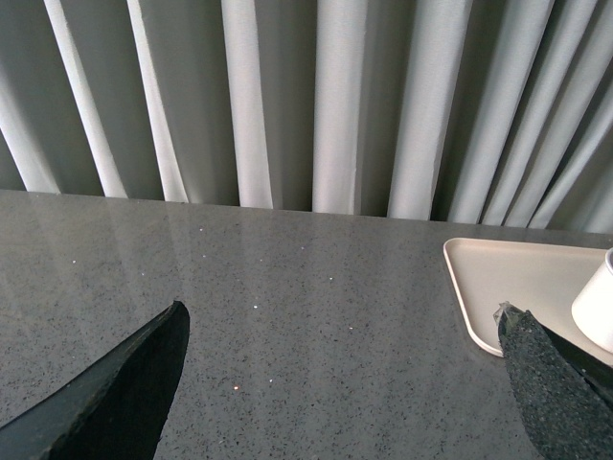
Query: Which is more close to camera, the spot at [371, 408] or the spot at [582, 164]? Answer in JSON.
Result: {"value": "spot at [371, 408]"}
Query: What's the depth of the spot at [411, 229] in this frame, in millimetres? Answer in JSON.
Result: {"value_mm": 626}
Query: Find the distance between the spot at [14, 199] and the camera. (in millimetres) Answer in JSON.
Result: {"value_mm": 686}
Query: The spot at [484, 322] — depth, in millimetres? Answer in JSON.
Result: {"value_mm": 443}
